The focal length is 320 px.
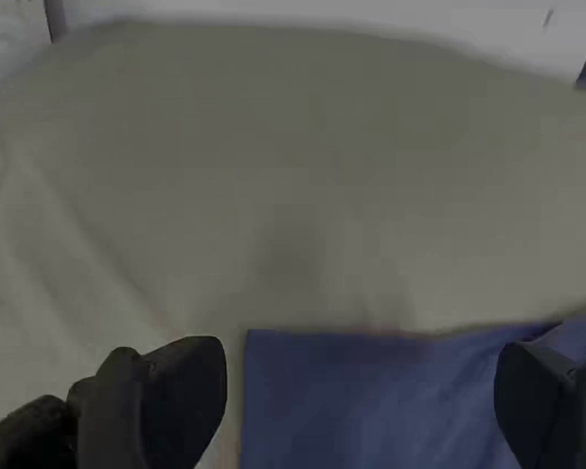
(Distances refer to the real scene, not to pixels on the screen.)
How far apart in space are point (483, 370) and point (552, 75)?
38.56 inches

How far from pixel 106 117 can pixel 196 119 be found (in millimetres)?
136

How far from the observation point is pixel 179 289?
0.221 meters

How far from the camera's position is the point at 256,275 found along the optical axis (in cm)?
22.9

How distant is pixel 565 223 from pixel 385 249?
0.736 feet

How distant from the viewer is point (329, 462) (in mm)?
151

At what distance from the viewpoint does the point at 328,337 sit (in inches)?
7.84

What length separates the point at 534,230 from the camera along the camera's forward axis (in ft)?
0.826

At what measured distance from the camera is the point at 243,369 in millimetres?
188

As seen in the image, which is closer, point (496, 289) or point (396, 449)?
point (396, 449)

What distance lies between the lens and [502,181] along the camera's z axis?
0.299m

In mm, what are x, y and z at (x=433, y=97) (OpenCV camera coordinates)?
(214, -215, 424)

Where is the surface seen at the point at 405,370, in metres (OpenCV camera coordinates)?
(0.068, 0.089, 0.182)

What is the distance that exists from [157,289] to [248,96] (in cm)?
28.5

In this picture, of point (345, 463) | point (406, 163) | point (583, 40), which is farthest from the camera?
point (583, 40)

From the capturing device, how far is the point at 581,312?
19.2 centimetres

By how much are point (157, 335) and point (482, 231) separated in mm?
280

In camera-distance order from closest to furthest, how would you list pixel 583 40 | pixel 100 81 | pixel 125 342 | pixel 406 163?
pixel 125 342, pixel 406 163, pixel 100 81, pixel 583 40

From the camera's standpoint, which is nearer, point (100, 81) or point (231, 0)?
point (100, 81)

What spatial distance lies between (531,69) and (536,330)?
2.866ft

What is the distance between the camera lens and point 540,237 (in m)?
0.246

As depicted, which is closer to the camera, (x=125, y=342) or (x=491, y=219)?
(x=125, y=342)

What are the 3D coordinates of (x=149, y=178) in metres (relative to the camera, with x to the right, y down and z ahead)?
(-0.142, -0.051, 0.290)
